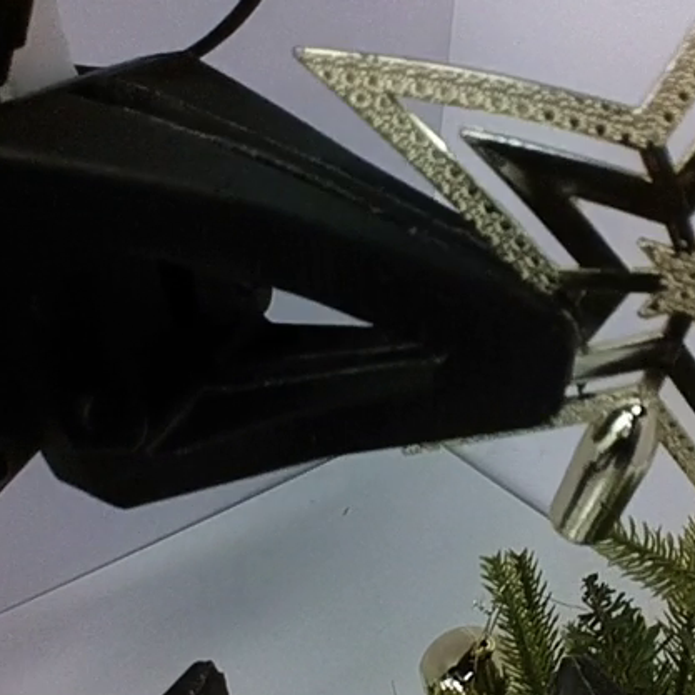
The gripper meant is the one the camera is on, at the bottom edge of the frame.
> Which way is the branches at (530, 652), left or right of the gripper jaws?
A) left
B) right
B
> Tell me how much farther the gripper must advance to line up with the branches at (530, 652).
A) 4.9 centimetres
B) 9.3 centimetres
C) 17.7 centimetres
B
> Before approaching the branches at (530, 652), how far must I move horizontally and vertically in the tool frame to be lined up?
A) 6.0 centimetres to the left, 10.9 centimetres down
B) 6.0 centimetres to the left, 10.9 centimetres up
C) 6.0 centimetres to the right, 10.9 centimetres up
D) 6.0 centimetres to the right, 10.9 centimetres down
D
